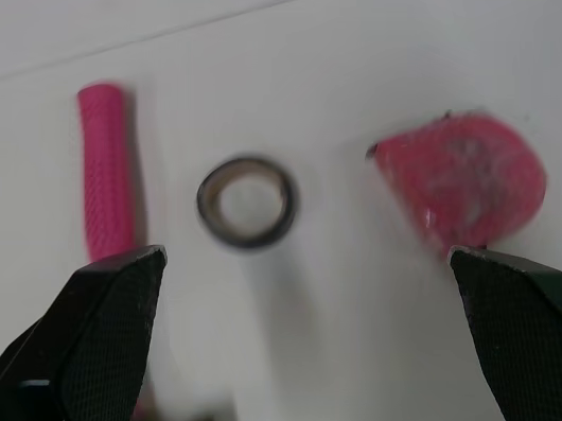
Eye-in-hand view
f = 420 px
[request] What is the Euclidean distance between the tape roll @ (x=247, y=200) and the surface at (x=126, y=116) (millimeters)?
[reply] 80
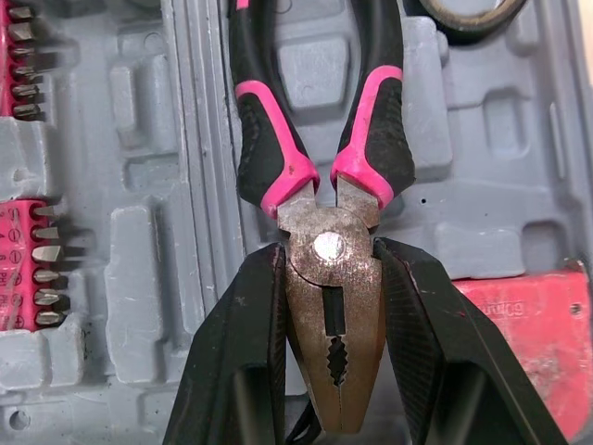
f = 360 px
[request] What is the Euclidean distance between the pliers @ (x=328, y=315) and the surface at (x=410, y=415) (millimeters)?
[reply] 27
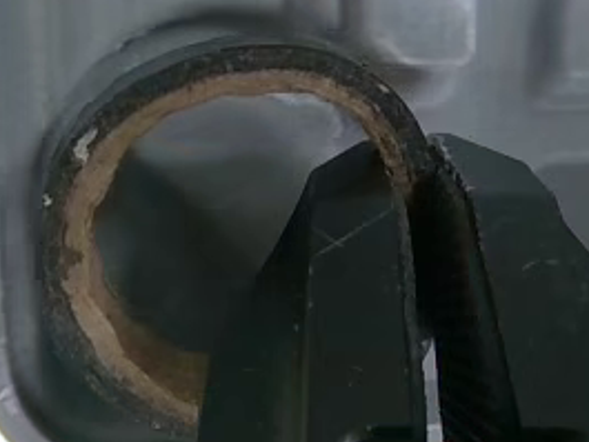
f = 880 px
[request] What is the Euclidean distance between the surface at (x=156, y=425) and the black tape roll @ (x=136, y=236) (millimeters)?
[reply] 21
